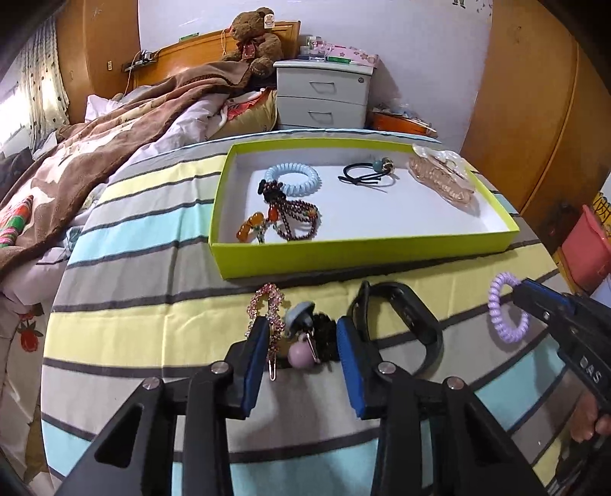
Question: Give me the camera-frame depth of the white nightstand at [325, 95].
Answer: About 776 millimetres.

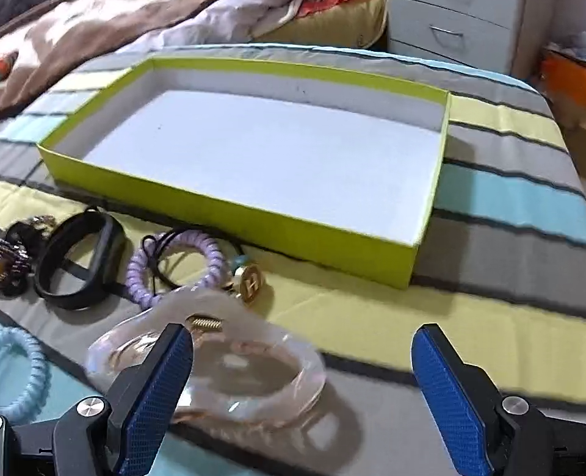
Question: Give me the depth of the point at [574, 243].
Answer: About 181 millimetres.

